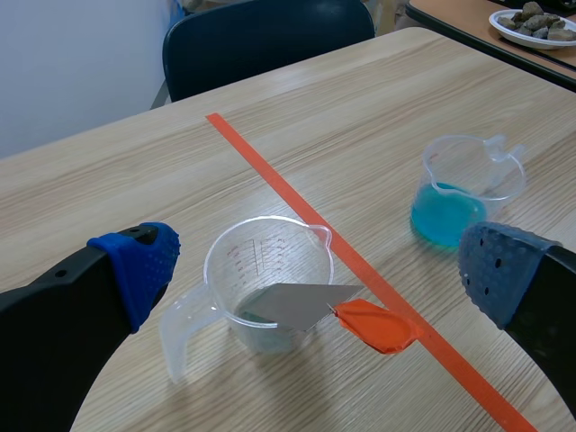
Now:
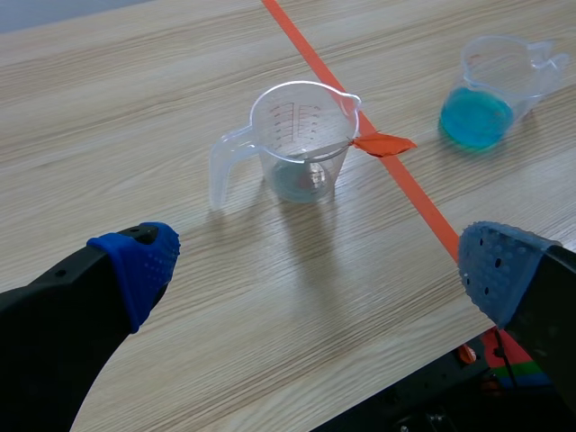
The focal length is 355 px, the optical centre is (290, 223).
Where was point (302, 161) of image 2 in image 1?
[275, 326]
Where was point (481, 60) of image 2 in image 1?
[441, 159]
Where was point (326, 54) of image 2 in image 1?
[279, 164]
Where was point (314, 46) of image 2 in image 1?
[265, 157]
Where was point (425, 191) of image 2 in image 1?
[416, 308]
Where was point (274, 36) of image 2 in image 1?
[222, 152]
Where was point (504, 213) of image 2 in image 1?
hidden
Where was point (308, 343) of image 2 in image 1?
out of view
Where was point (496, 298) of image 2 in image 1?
on the gripper
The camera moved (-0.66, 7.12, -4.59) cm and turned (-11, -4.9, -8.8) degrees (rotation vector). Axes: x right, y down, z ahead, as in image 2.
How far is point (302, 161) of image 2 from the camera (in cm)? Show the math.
Match in image 1: (275, 326)
Lens distortion: small
With the camera's turn undone = (275, 326) rotated by (11, 4.9, 8.8) degrees = (295, 254)
Disparity in y = 254 - 161 = 93 px
Pixels from centre = 254 - 223 = 31 px
Depth = (focal length × move down - pixels from centre × move ahead) / disparity = (355 × 7.12 - 31 × (-4.59)) / 93 = (2527.6 - (-142.29)) / 93 = 2669.89 / 93 = 28.7 cm
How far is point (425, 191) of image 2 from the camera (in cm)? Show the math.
Match in image 1: (416, 308)
Lens distortion: small
With the camera's turn undone = (416, 308) rotated by (11, 4.9, 8.8) degrees = (437, 261)
Disparity in y = 261 - 191 = 70 px
Pixels from centre = 261 - 223 = 38 px
Depth = (focal length × move down - pixels from centre × move ahead) / disparity = (355 × 7.12 - 38 × (-4.59)) / 70 = (2527.6 - (-174.42)) / 70 = 2702.02 / 70 = 38.6 cm
